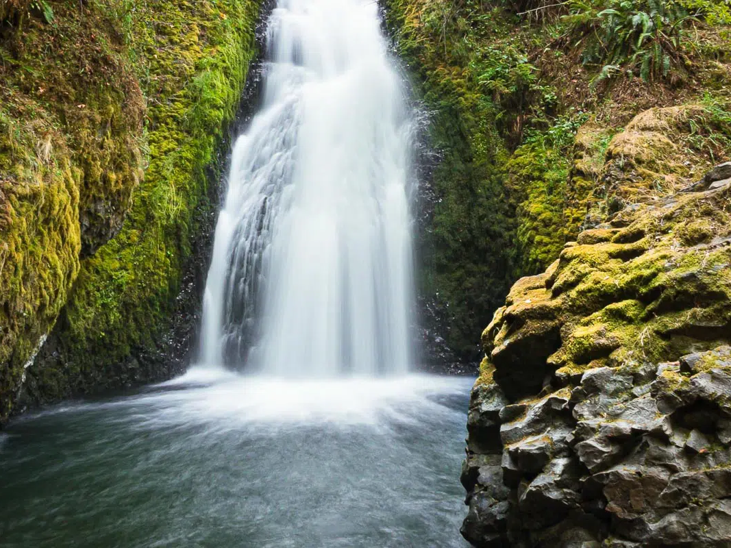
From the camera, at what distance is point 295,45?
13388 mm

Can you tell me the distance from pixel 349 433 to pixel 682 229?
3.90m

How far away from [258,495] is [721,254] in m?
3.77

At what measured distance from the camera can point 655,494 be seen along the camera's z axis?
2347 millimetres

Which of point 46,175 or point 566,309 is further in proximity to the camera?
point 46,175

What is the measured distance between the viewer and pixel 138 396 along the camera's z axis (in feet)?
23.6

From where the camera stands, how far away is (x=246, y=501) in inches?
166

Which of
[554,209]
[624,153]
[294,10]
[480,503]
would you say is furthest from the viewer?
[294,10]

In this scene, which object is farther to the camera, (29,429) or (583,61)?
(583,61)

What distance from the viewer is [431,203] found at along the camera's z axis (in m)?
9.79

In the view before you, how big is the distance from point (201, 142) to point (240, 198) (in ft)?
4.31

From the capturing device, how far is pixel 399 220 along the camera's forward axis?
9.87m

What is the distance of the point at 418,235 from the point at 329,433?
4.81 meters

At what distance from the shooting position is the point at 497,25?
11210 millimetres

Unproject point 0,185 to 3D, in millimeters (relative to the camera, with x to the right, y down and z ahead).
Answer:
(-3372, -813, 4633)

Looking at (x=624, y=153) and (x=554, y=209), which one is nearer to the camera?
(x=624, y=153)

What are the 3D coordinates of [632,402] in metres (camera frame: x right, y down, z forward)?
(1.33, 0.64, 2.63)

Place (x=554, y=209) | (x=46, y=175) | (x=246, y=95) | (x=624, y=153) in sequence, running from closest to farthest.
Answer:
(x=46, y=175) → (x=624, y=153) → (x=554, y=209) → (x=246, y=95)

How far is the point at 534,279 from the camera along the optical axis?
15.0 feet

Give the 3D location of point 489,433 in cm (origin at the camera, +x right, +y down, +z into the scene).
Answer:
(87, 113, 366)

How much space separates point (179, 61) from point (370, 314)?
6.06 meters

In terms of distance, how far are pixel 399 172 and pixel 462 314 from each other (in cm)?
315

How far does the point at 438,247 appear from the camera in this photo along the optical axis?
376 inches
